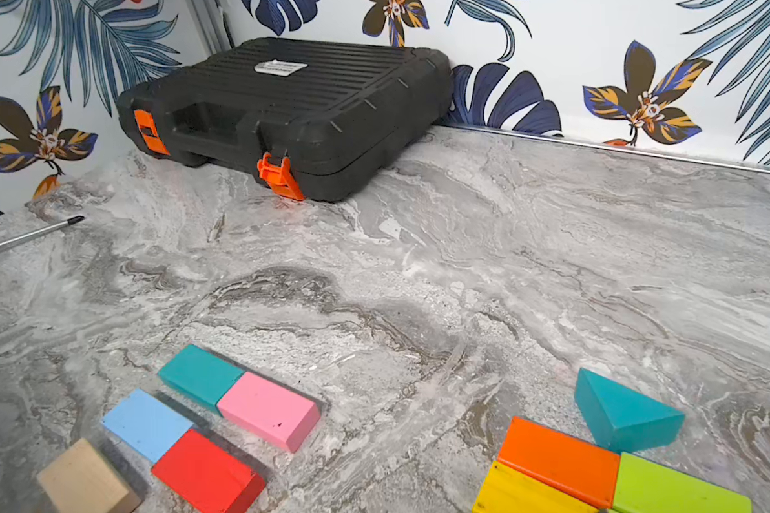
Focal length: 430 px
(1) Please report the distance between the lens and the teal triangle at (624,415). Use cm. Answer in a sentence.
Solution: The camera sees the teal triangle at (624,415) at a depth of 23.5 cm.
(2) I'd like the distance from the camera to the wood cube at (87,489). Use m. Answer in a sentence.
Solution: In this image, the depth of the wood cube at (87,489) is roughly 0.250 m.
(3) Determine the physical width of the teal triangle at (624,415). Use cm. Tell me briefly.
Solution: Width-wise, the teal triangle at (624,415) comes in at 3.4 cm.
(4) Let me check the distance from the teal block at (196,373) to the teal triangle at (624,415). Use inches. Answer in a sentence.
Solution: Measured point to point, the teal block at (196,373) and the teal triangle at (624,415) are 10.9 in apart.
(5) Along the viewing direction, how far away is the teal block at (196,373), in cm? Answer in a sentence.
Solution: In camera coordinates, the teal block at (196,373) has a depth of 30.0 cm.
